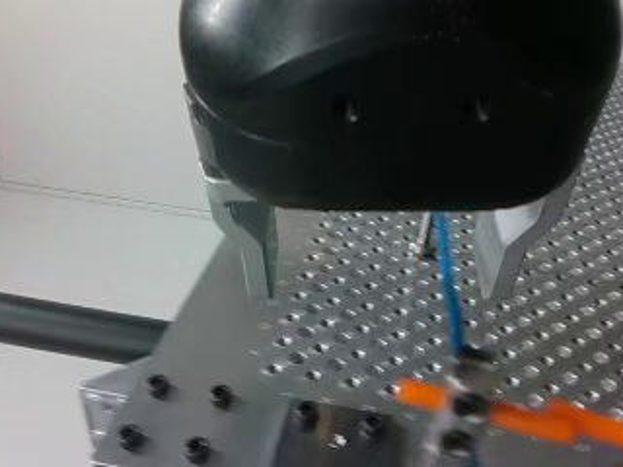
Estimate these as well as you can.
Input: Looking at this photo, would you say the connector at (468,380) is nearer to the camera than the spot at (18,370)?
Output: Yep
Input: Looking at this photo, would you say the spot at (4,45) is nearer to the camera than the spot at (168,364)?
Output: Nope
Input: Looking at this photo, would you say the spot at (433,386) is nearer to the camera than the spot at (602,279)?
Output: Yep
Input: Looking at this photo, would you say the spot at (176,170) is nearer to the camera than the spot at (158,325)?
Output: Nope
